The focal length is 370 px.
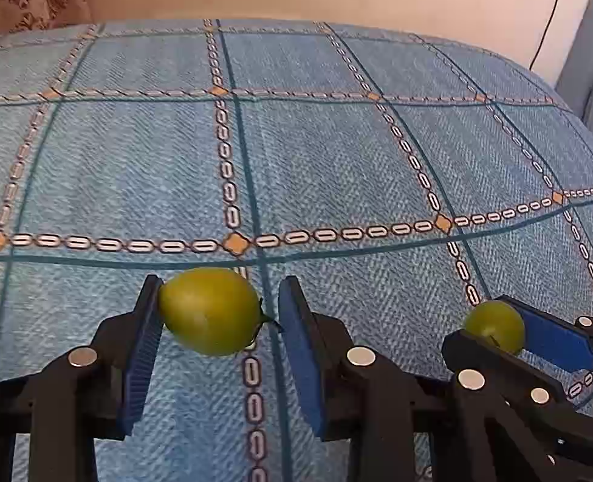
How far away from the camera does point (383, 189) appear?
0.747ft

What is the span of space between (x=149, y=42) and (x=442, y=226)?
297 millimetres

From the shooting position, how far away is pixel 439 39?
41.5cm

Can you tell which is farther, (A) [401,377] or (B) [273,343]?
(B) [273,343]

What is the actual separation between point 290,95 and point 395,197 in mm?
116

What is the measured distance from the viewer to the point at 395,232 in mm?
212

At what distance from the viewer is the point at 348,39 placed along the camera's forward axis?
0.363m

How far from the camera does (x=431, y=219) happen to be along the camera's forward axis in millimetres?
223

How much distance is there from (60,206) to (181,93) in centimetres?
12.9

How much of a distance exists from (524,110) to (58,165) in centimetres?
42.1

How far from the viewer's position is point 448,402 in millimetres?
77

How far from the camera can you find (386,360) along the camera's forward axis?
0.086 metres

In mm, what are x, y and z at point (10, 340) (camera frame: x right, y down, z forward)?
(-124, 50, 128)

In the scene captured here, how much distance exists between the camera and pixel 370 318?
7.09 inches

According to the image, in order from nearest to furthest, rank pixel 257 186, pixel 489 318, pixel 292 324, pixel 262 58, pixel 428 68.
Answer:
pixel 292 324 → pixel 489 318 → pixel 257 186 → pixel 262 58 → pixel 428 68

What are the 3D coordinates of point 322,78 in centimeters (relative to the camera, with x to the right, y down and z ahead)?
(2.6, -13.7, 29.9)

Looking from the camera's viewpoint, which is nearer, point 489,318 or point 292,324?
point 292,324

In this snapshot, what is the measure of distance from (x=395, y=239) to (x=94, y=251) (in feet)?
0.529

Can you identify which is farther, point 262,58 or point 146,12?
point 146,12

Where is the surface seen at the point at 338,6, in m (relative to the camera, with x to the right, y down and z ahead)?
(0.147, -0.638, 0.893)

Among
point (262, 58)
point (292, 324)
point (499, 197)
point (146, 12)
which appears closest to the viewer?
point (292, 324)

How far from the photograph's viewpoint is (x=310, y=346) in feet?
0.304
